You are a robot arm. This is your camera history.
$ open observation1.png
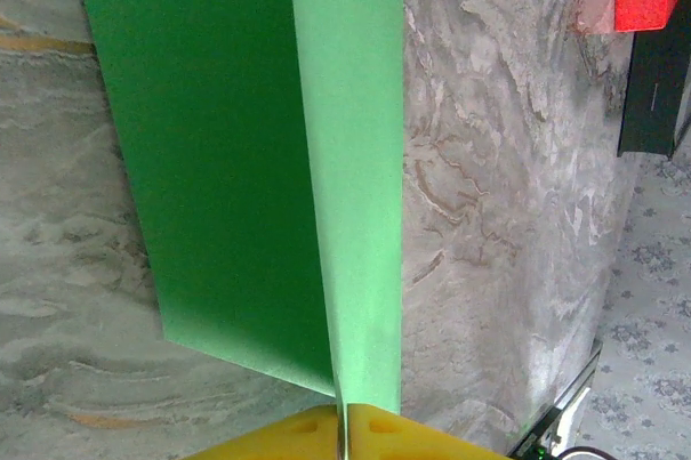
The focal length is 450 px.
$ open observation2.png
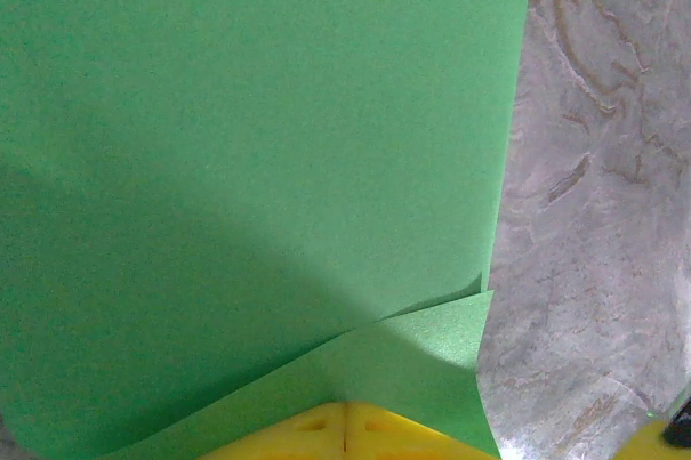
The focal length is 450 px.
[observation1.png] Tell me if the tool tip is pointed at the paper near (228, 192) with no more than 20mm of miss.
no
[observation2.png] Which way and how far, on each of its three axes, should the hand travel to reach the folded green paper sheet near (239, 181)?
To land the fingertips on the folded green paper sheet near (239, 181), translate the gripper 16mm left, 54mm up and 3mm back.
